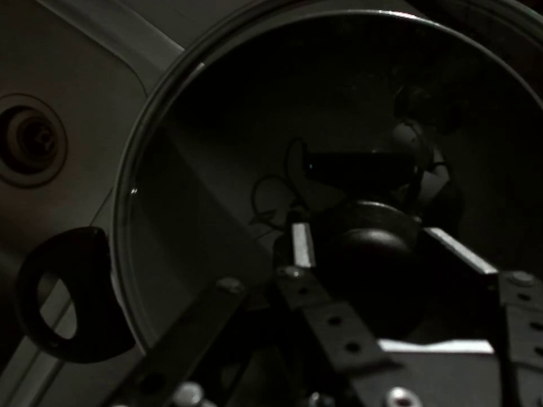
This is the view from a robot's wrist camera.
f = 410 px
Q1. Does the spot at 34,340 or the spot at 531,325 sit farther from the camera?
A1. The spot at 34,340 sits farther back.

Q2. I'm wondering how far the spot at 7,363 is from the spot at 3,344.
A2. Around 3.0 centimetres.

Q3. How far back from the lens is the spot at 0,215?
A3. Around 56.0 centimetres.

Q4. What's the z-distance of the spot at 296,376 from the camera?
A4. About 11.2 centimetres from the camera.

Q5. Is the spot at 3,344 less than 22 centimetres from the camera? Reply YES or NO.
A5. NO

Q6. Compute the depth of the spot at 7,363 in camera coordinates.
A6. Roughly 43.2 centimetres.

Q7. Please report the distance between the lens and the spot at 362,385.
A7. Approximately 7.5 centimetres.

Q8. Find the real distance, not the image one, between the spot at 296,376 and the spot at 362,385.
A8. Best guess: 4.1 centimetres.

